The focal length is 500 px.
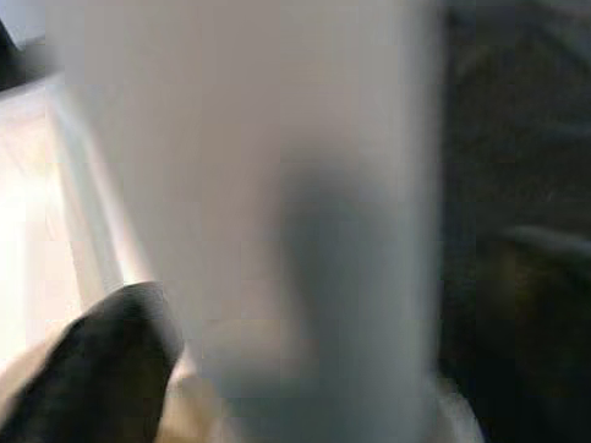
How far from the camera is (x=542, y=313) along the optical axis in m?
0.082

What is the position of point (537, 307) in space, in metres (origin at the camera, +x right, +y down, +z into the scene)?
(0.040, 0.014, 0.083)

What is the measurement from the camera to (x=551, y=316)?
0.081 metres

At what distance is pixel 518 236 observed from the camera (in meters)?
0.086

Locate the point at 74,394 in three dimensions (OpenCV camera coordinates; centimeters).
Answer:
(-2.9, 2.3, 6.5)

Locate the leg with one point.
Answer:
[256, 147]

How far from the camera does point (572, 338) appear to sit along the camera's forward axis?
7.7 cm

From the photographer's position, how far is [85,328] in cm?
7.6

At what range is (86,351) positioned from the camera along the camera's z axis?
7.1 cm

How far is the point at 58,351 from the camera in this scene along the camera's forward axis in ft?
0.228

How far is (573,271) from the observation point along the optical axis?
77 millimetres

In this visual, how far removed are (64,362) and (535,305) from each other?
0.074 m
